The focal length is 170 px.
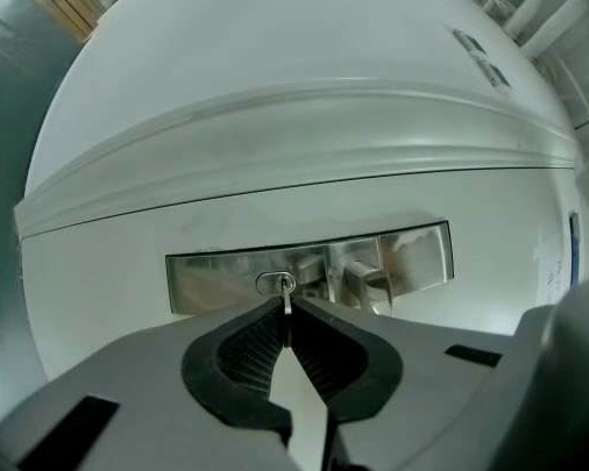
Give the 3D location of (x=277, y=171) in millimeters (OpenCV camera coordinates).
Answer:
(-17, -65, 170)

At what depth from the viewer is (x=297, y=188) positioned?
0.568 feet

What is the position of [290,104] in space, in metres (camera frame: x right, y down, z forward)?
(-0.003, -0.136, 0.153)

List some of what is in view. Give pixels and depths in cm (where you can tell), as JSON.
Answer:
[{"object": "small silver key", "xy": [285, 297]}, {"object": "steel lock plate", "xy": [214, 276], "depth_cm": 16.9}, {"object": "lever handle", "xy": [369, 280], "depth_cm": 11.7}]

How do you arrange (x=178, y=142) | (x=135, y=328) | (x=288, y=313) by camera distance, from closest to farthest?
(x=288, y=313) → (x=178, y=142) → (x=135, y=328)

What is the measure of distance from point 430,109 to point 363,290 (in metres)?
0.22

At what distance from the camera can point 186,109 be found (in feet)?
0.50

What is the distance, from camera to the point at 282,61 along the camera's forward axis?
16.9 cm

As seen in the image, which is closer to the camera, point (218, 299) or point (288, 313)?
point (288, 313)

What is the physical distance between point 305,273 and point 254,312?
0.08m

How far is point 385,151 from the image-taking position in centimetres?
16.7

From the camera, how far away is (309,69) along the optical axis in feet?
0.53

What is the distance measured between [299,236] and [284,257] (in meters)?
0.03

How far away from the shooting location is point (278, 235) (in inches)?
6.77

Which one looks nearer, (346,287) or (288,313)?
(288,313)

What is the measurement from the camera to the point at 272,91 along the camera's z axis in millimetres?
151

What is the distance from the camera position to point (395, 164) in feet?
0.56

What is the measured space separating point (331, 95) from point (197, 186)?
0.578 feet
